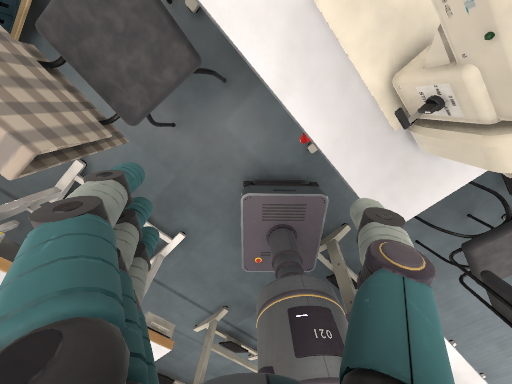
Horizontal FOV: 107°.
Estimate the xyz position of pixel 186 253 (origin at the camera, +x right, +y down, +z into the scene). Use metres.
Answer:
(-0.607, 0.537, 1.661)

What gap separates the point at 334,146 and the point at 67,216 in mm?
553

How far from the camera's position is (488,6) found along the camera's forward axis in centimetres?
22.9

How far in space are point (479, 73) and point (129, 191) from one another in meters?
0.496

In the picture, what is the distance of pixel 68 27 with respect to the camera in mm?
618

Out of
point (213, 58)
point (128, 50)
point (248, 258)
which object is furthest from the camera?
point (248, 258)

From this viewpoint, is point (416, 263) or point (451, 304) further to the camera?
point (451, 304)

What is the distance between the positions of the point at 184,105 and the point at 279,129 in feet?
1.996

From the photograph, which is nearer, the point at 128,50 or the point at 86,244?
the point at 86,244

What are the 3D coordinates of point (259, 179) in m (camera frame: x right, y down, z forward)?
(0.025, -0.091, 1.380)

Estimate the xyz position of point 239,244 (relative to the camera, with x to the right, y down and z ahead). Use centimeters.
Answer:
(-14.1, 44.9, 162.8)

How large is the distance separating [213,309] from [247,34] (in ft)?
7.408

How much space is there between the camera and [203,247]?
163.6cm

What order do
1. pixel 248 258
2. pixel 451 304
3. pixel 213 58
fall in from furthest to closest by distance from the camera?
pixel 451 304 → pixel 248 258 → pixel 213 58

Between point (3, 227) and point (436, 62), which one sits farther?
point (3, 227)

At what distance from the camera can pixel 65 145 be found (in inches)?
18.97

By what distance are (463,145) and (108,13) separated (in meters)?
1.021

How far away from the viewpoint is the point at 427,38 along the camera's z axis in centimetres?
42.8

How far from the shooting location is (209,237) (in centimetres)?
159.2

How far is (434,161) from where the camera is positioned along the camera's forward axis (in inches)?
21.71

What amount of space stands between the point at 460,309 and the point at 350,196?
2.013 m

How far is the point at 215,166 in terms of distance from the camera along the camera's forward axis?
1.334m

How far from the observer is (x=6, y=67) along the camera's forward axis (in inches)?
18.28
